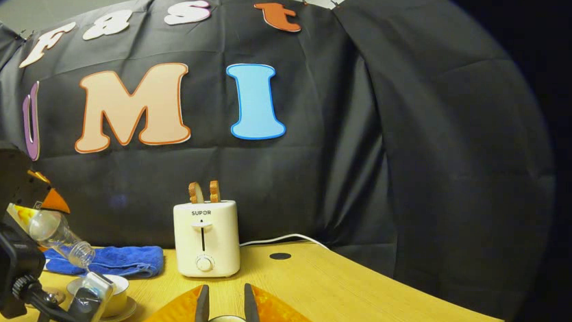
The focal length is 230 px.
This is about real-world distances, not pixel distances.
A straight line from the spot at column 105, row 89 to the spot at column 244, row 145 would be 0.521m long.
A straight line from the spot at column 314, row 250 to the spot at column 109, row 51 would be 1.083m long.
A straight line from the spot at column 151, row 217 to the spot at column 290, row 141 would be 0.516m long.
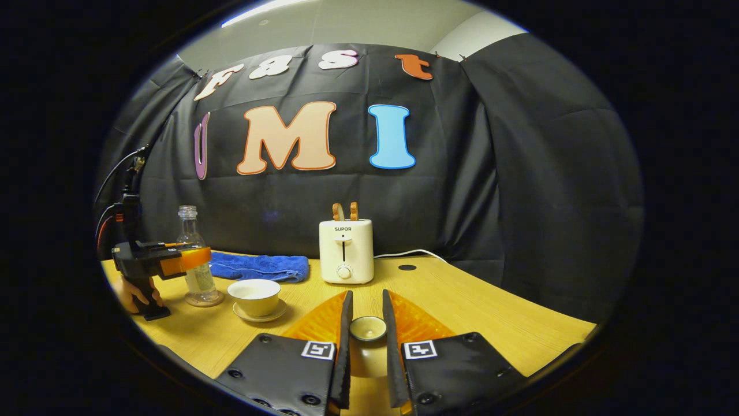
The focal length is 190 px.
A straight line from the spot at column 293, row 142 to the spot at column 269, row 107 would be 0.238m long.
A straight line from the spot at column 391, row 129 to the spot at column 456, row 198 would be 0.401m long.
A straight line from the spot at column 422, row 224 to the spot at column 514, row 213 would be 0.366m long.
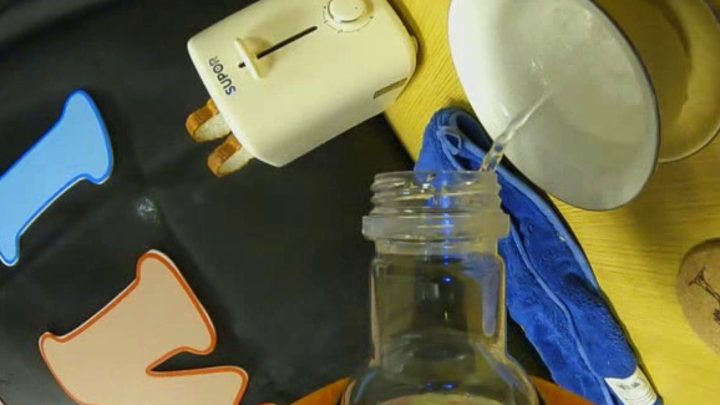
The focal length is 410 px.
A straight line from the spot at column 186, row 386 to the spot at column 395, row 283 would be 0.449m long.
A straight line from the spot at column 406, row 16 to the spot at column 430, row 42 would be 0.030m long.
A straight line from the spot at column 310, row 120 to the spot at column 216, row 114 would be 0.108m long.
